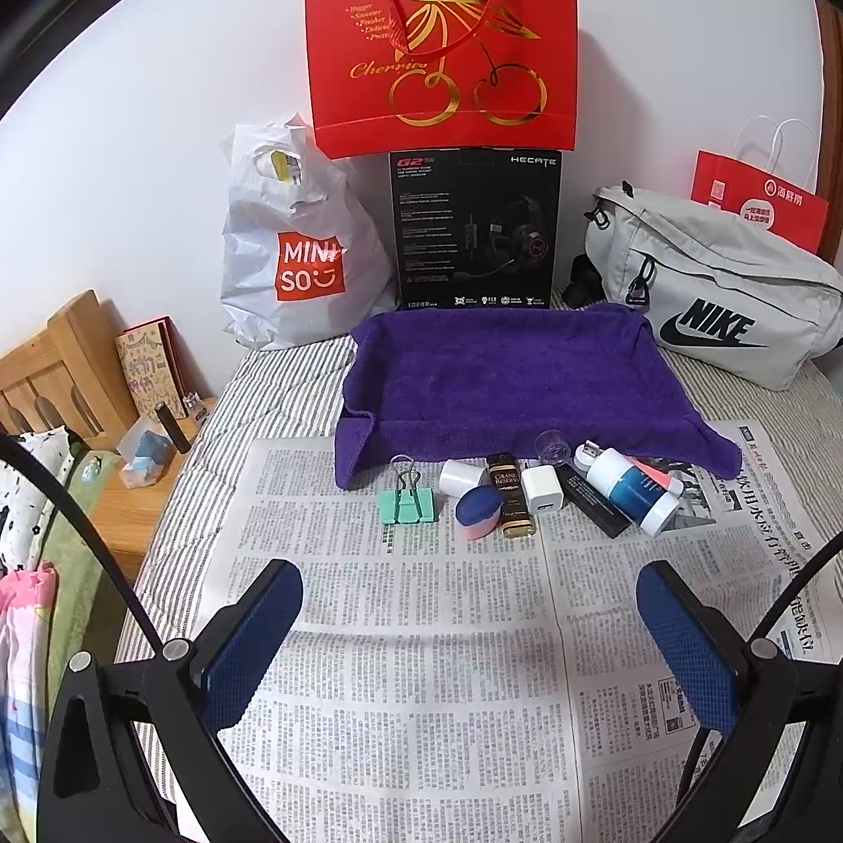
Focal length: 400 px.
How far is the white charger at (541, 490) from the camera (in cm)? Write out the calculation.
Actual span ≈ 3.6 cm
Endpoints: (536, 467), (547, 512)
Span in the image = √((547 − 536)² + (512 − 467)²) = 46 px
Distance = focal length × actual span / span in the image = 400 × 3.6 / 46 = 31.3 cm
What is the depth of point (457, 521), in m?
0.279
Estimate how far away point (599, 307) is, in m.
0.479
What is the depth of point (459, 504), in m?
0.279
